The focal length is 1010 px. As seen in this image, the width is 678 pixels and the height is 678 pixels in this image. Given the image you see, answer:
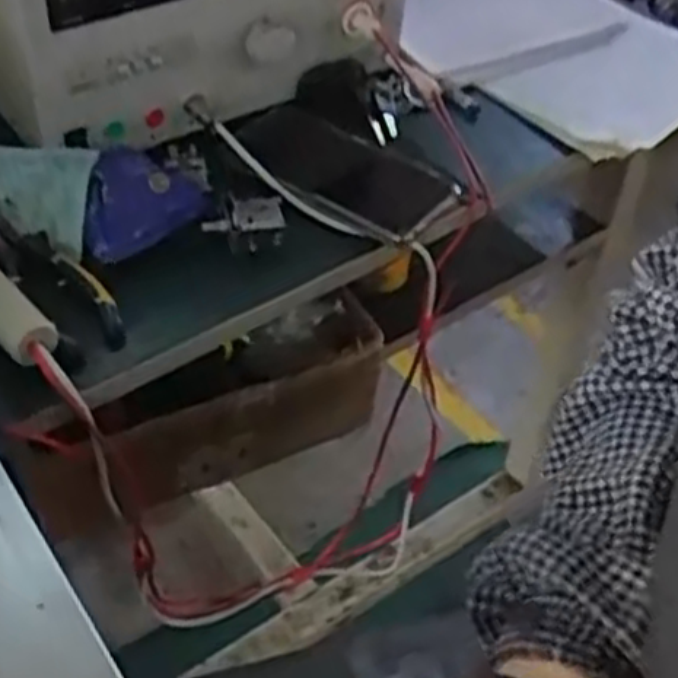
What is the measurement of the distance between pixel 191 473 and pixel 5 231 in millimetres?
218

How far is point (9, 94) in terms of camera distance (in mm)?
742

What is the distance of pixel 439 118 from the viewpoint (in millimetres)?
790

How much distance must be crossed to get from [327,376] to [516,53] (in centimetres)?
34.7

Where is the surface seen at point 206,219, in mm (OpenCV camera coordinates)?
(-90, -81, 679)

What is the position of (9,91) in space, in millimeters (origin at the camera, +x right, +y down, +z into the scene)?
(-247, -186, 740)

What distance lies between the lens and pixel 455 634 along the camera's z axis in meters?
0.52

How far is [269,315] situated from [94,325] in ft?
0.37

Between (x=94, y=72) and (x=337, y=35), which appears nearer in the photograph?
(x=94, y=72)

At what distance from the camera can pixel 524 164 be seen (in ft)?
2.52

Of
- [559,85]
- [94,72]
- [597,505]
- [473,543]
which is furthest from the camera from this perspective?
[473,543]

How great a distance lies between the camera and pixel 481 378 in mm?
1560

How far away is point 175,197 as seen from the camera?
69.2 cm

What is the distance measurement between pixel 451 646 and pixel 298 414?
272 mm

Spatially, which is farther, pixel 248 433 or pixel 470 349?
pixel 470 349

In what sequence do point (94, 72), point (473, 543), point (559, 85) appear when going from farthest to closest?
point (473, 543)
point (559, 85)
point (94, 72)

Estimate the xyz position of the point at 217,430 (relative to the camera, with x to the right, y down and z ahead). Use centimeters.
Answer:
(-8.6, 6.5, 71.5)

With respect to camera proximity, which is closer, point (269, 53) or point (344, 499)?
point (269, 53)

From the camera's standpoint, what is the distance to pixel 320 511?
4.888 ft

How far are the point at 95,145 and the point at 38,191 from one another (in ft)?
0.18

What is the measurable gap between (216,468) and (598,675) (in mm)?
445

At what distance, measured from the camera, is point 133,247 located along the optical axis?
0.67 metres

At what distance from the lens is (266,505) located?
4.652 feet
